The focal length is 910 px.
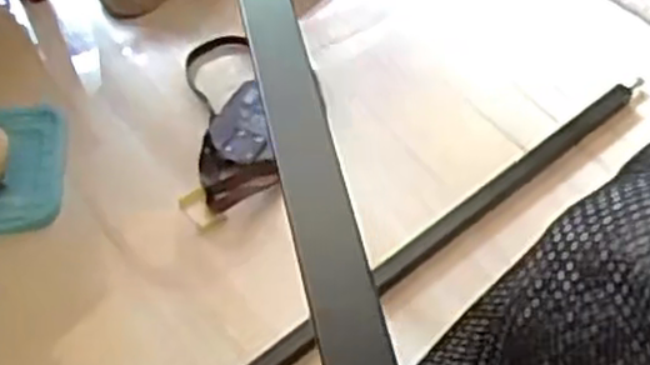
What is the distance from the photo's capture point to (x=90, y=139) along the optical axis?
0.991 m

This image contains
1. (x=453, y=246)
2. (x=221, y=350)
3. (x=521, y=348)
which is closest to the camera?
(x=521, y=348)

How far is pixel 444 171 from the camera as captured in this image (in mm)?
1022

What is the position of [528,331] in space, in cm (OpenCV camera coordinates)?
(7.3, 5.4, 32.9)

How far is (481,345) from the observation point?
342 mm

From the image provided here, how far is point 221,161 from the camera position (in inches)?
39.08

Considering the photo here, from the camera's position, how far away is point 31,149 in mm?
1004

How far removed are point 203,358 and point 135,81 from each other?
40.8 cm

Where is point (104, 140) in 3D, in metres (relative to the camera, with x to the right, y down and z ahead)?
(-0.245, -0.047, 0.994)

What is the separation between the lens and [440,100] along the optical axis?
41.49 inches

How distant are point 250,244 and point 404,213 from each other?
0.167 meters

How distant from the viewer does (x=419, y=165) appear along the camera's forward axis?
1019mm

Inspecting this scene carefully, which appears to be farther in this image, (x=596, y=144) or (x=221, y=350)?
(x=596, y=144)

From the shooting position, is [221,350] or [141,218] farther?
[141,218]

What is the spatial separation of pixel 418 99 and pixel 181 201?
0.961 feet

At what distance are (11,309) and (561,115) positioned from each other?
0.647 m

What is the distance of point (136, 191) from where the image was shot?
3.200 feet

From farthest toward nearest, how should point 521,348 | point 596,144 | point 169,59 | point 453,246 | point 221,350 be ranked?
point 169,59, point 596,144, point 453,246, point 221,350, point 521,348

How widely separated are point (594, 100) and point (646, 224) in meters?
0.802

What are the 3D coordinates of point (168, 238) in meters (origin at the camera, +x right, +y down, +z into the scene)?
(-0.167, 0.059, 0.953)

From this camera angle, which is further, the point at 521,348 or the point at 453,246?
the point at 453,246

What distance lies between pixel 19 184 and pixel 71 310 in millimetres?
167

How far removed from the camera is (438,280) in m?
0.897
